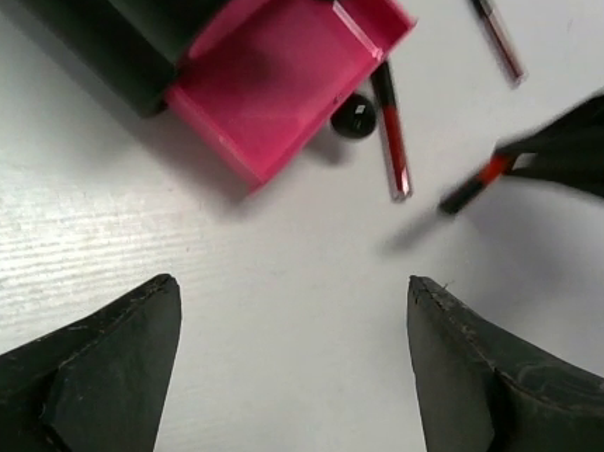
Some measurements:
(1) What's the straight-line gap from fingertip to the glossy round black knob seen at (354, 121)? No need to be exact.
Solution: approx. 8 in
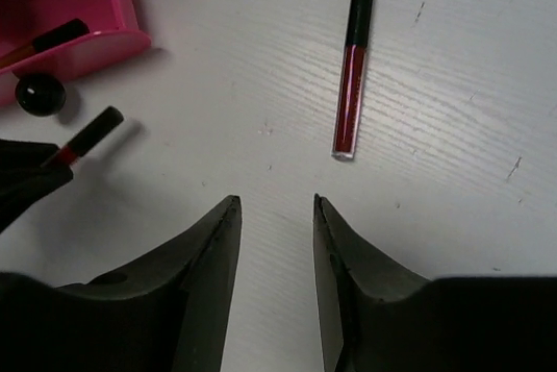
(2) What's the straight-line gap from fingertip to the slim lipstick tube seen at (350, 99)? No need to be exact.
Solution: approx. 4 in
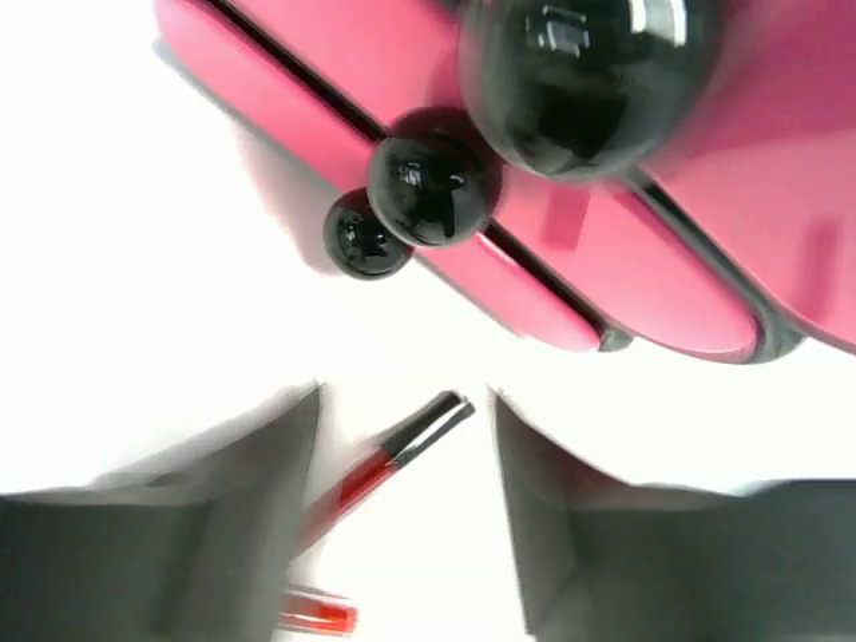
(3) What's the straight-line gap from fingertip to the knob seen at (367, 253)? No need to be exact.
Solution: approx. 2 in
